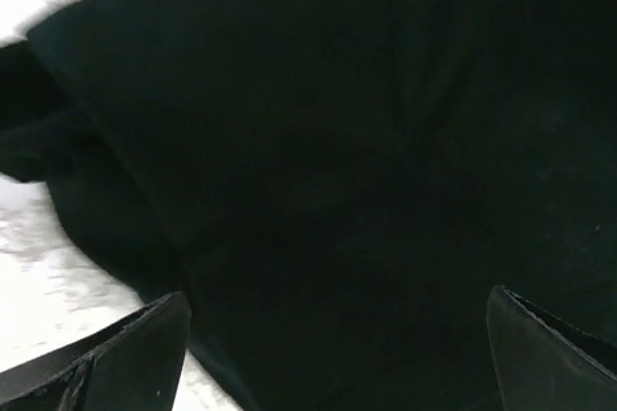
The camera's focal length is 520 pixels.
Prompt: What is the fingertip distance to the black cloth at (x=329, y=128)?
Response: ~6cm

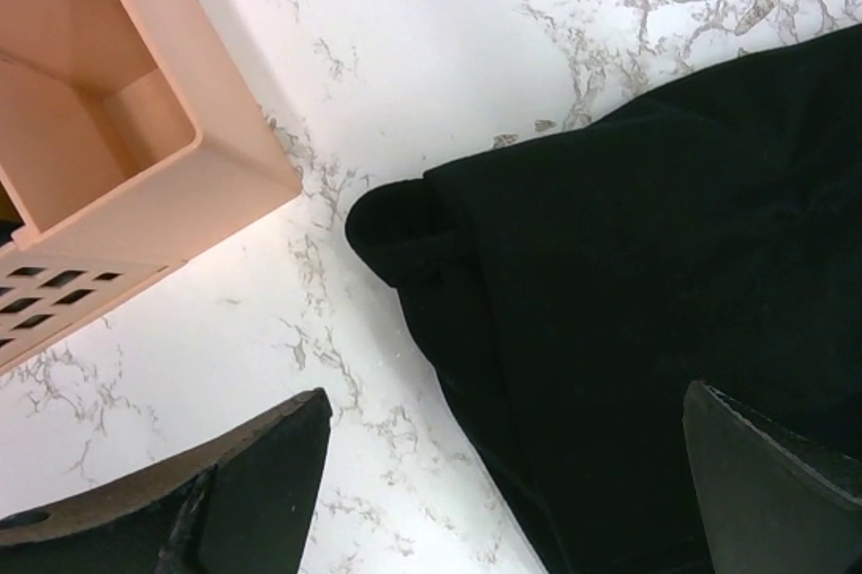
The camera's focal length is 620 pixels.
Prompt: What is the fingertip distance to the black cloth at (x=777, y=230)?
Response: ~15cm

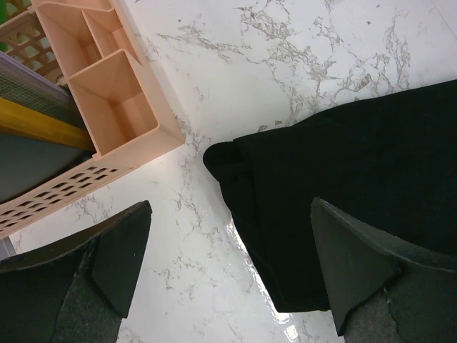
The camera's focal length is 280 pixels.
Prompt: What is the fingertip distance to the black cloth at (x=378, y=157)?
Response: ~20cm

